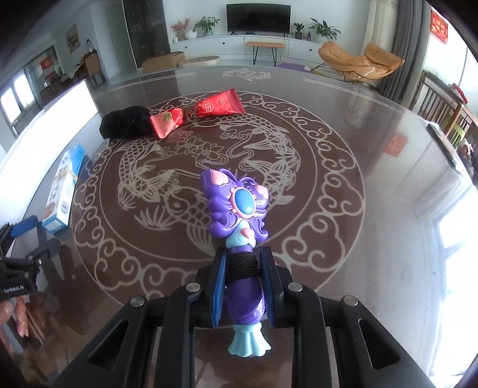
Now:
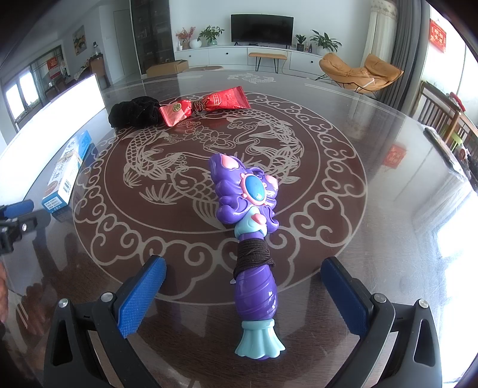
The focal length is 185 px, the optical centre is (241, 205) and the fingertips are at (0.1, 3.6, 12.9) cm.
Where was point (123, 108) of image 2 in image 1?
[113, 120]
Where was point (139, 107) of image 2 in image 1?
[128, 119]
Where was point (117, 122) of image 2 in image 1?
[108, 134]
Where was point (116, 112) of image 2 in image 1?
[106, 124]
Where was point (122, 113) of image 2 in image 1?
[113, 125]
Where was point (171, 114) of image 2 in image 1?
[162, 125]
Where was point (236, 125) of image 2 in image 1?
[230, 134]
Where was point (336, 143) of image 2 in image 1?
[335, 151]
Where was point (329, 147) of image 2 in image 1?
[328, 157]
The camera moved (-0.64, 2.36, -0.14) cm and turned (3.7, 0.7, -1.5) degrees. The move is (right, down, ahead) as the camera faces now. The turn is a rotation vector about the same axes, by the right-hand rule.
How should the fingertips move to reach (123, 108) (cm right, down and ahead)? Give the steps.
Same point in image 1: (113, 120)
Lens distortion: too large to triangulate
Estimated depth ≈ 16.4 cm
Right of the camera ≈ -14.2 cm
Down from the camera ≈ -11.6 cm
Offset = (right, down, depth) - fingertips = (-14.2, -11.6, 16.4) - (0.1, 3.6, 12.9) = (-14.3, -15.2, 3.5) cm
Between the fingers? no
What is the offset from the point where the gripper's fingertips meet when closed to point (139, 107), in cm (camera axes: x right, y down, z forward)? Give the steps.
Same point in image 1: (128, 119)
Lens distortion: too large to triangulate
Estimated depth ≈ 16.1 cm
Right of the camera ≈ -11.4 cm
Down from the camera ≈ -11.0 cm
Offset = (right, down, depth) - fingertips = (-11.4, -11.0, 16.1) - (0.1, 3.6, 12.9) = (-11.5, -14.6, 3.2) cm
Between the fingers? no
